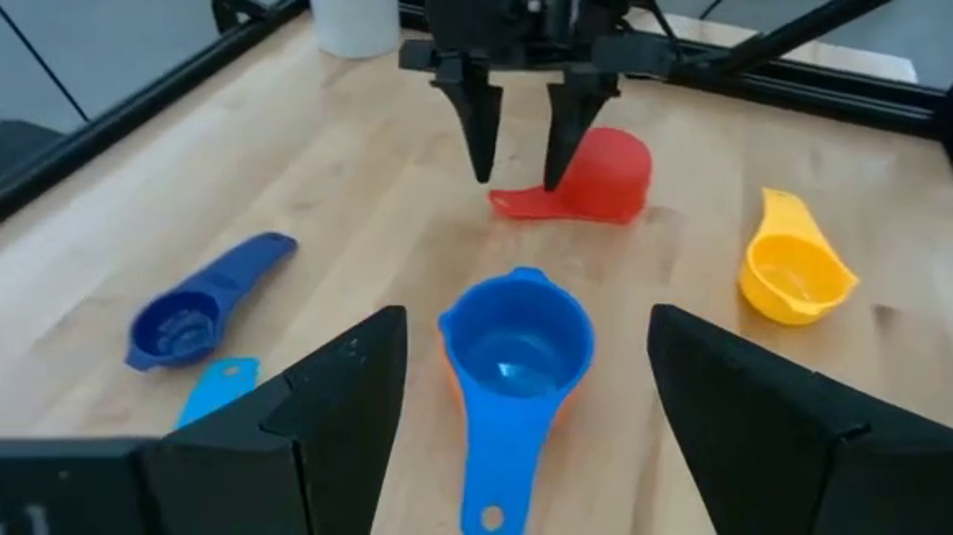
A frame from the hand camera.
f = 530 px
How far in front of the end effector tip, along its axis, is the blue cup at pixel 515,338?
7.8 in
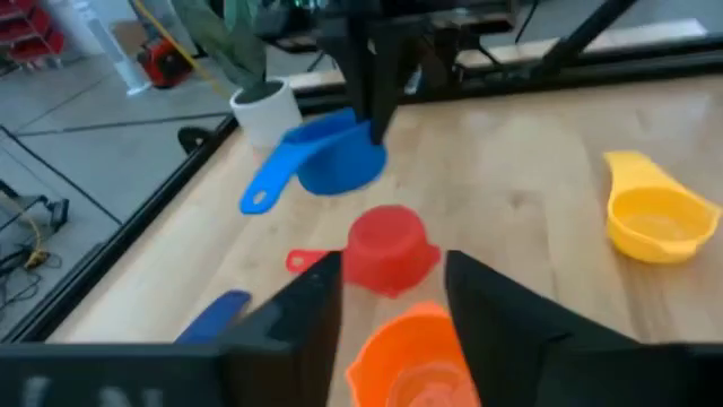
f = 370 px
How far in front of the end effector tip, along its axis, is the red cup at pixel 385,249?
7.1 in
